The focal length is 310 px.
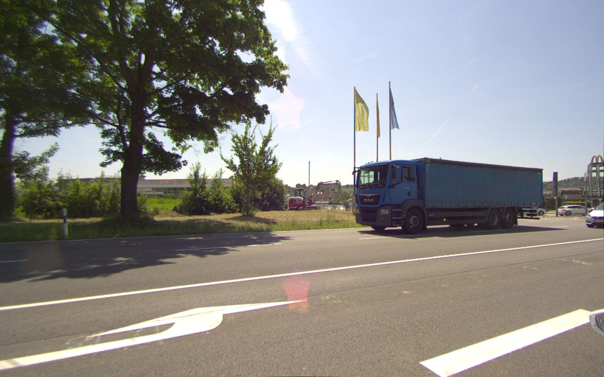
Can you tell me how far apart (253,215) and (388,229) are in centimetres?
978

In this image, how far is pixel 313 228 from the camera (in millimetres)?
14246

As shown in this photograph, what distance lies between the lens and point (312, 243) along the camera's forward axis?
9255mm

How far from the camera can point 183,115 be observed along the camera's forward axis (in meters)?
14.5

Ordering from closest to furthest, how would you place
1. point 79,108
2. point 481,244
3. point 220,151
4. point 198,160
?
point 481,244 → point 79,108 → point 220,151 → point 198,160

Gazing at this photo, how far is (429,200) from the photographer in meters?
13.5

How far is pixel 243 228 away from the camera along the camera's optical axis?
13822mm

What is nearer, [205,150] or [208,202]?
[205,150]

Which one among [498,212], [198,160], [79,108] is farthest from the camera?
[198,160]

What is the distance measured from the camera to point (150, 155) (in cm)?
1453

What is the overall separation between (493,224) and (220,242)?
44.9ft

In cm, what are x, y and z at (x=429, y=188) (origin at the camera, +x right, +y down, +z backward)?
(549, -9, -1352)

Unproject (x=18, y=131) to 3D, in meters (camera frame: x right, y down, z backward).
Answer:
(-15.43, -3.06, -16.74)

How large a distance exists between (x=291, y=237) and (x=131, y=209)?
848 cm

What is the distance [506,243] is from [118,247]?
11.2m

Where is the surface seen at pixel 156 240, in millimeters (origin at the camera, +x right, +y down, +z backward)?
(-4706, 1518, -9871)

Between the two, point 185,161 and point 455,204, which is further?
point 185,161

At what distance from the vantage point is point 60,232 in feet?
35.0

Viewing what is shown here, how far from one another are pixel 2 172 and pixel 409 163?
20.5 m

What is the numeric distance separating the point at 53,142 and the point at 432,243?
21.3 meters

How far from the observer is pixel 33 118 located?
1671 centimetres

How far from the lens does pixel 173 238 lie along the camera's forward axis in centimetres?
1017

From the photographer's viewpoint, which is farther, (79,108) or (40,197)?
(40,197)
